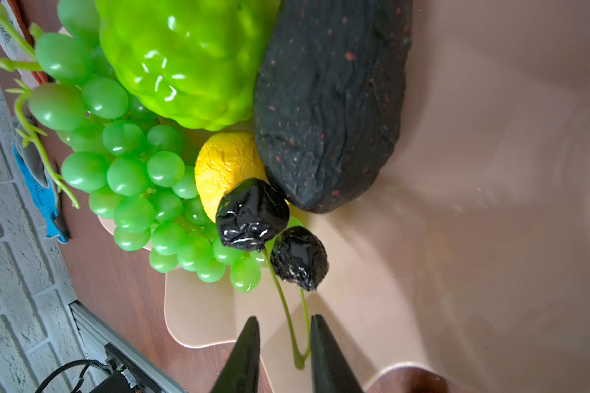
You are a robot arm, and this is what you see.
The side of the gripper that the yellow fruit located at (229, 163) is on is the left.
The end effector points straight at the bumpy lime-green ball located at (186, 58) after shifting 3.4 cm left and 9.3 cm up.
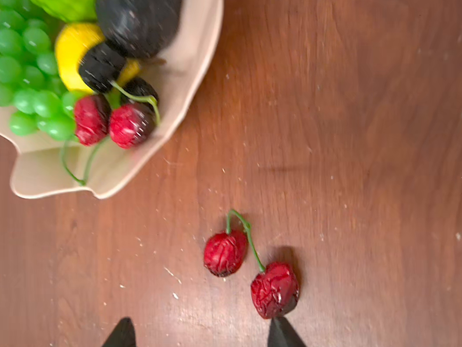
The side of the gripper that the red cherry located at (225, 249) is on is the right.
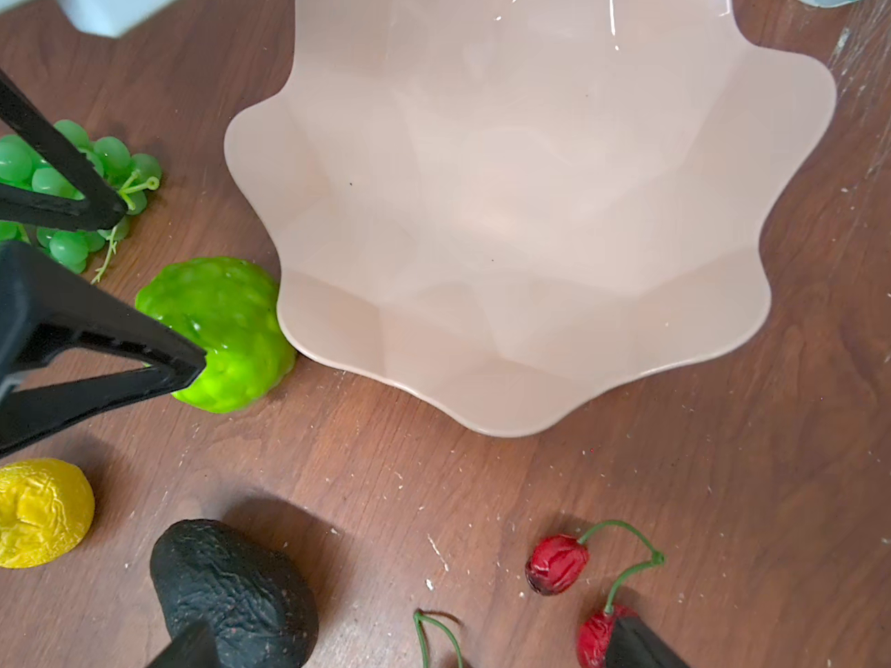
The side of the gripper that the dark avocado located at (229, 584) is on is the left.
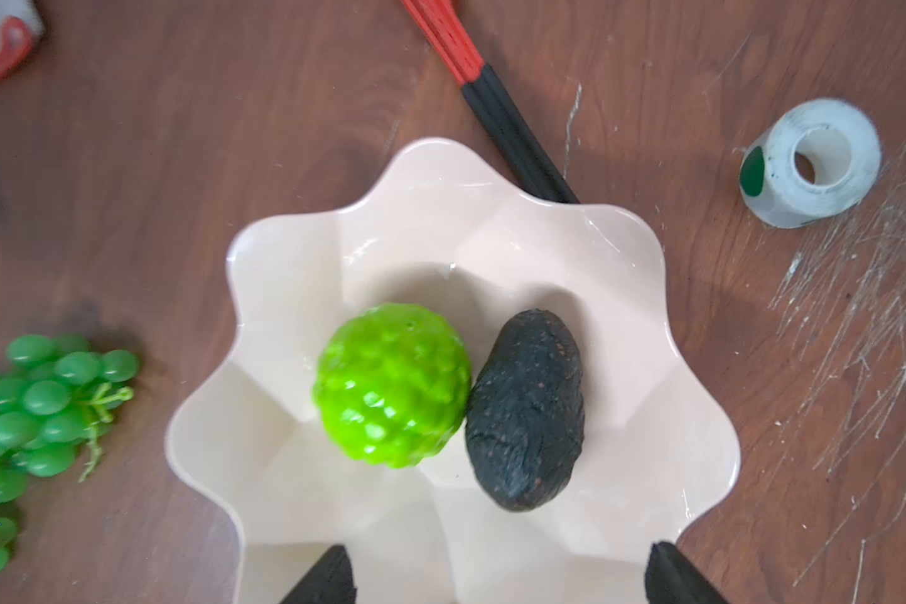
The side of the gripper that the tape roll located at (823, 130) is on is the right.
